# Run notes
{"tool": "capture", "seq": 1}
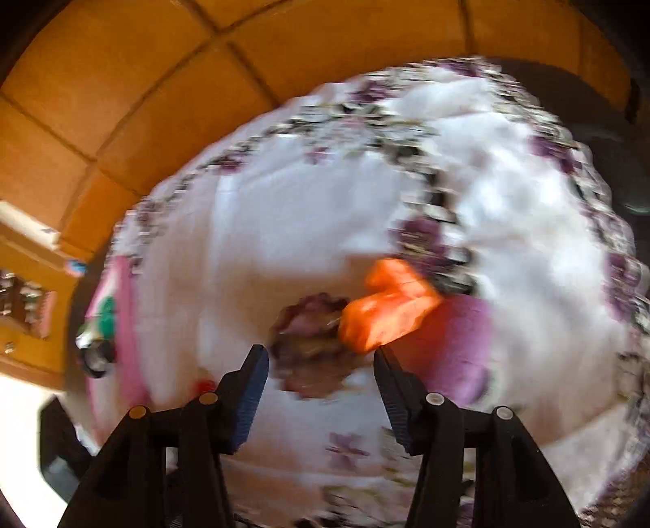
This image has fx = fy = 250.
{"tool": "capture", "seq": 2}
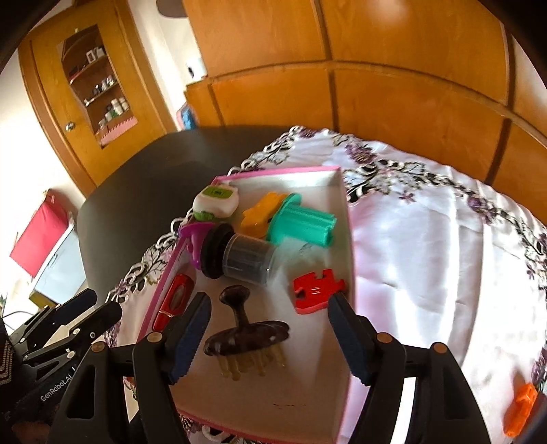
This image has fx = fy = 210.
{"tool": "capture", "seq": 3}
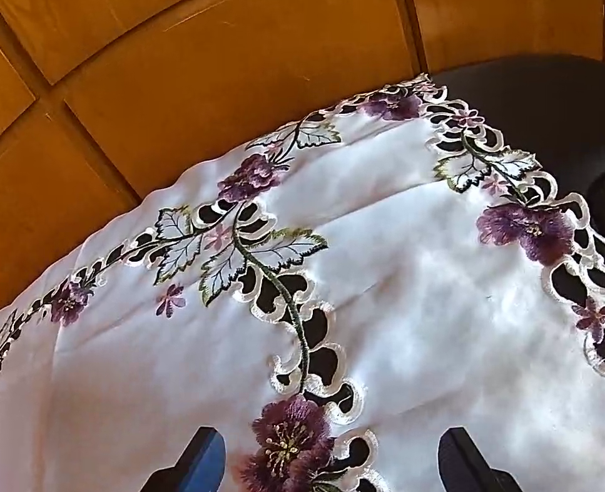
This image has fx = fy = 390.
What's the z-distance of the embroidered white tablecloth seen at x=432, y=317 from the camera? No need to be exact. 19cm
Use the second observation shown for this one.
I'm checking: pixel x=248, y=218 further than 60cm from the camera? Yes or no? No
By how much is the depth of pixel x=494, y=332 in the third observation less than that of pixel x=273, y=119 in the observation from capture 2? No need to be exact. 33cm
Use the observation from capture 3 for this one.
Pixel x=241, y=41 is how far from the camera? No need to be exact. 36cm
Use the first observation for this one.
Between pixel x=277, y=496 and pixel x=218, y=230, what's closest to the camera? Pixel x=277, y=496
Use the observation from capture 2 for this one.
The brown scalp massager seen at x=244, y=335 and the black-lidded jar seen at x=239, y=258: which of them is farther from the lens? The black-lidded jar
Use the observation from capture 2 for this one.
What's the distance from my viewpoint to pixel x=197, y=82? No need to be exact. 55cm
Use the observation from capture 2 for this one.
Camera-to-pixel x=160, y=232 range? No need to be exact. 31cm
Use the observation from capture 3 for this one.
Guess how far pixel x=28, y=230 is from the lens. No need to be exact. 41cm
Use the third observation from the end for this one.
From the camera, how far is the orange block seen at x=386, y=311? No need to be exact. 13cm
